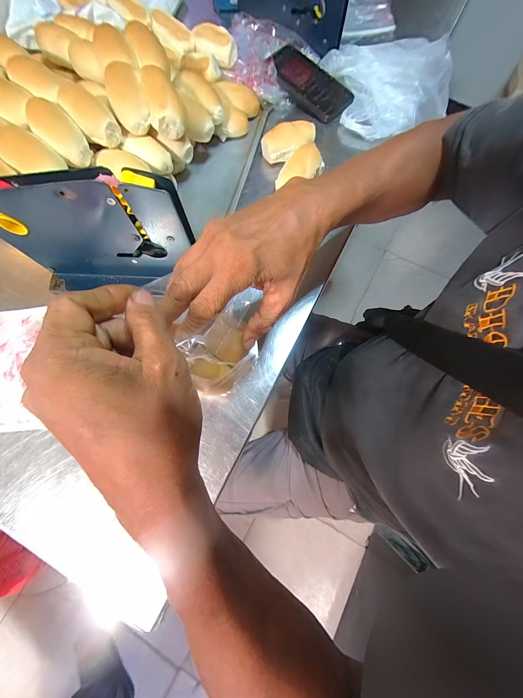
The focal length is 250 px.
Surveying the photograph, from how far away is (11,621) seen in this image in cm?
80.1

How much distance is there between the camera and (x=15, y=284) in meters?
0.35

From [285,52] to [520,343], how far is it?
59.6 cm

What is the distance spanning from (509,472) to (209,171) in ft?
1.66

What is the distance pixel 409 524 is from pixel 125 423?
0.791 ft

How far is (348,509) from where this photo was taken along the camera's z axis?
16.96 inches

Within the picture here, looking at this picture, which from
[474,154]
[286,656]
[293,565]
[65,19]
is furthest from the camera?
[293,565]

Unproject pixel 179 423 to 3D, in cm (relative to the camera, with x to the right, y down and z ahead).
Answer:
(-4.1, 3.8, 12.3)

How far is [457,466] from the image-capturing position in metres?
0.18

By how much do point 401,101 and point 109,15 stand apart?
0.49 m

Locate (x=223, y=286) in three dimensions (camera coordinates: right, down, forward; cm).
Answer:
(-2.7, -4.4, 17.3)

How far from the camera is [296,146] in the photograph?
1.254ft

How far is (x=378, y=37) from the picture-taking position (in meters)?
0.46

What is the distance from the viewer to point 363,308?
3.702 ft

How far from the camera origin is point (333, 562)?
851mm

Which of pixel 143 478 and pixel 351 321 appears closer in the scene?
pixel 143 478

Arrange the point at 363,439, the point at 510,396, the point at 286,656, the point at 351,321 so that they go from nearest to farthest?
the point at 286,656, the point at 510,396, the point at 363,439, the point at 351,321

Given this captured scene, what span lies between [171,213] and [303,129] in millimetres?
296

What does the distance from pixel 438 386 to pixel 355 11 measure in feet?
2.42

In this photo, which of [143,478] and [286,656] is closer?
[143,478]

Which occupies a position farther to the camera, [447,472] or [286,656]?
[447,472]

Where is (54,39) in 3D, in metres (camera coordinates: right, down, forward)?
(-0.316, -0.472, 0.375)

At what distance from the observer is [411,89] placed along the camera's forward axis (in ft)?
1.36
